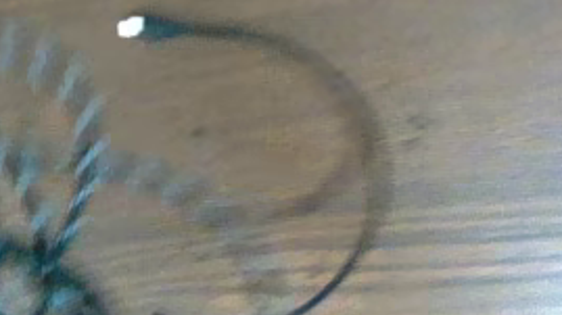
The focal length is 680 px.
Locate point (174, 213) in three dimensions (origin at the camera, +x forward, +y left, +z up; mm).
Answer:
(340, 54, -29)

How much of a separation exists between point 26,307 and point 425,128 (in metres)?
0.22

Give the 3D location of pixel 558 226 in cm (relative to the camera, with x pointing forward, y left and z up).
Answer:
(33.0, -12.1, -3.1)

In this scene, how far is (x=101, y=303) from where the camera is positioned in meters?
0.35

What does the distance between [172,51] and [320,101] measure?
0.08 metres

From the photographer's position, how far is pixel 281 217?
1.106 feet

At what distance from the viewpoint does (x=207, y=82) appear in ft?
1.09

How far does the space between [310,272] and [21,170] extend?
0.16 metres

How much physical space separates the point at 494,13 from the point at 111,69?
180 mm

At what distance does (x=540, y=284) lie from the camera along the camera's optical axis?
0.33 metres

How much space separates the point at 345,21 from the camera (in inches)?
12.91

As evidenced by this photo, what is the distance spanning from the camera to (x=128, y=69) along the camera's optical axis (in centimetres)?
33.5

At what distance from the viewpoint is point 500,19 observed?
324 mm

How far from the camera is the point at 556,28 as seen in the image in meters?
0.32

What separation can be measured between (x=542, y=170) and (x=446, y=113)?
4.8 centimetres

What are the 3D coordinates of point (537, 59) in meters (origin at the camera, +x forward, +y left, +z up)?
(0.325, -0.111, 0.043)

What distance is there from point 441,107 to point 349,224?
68 millimetres

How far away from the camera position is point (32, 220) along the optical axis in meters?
0.34
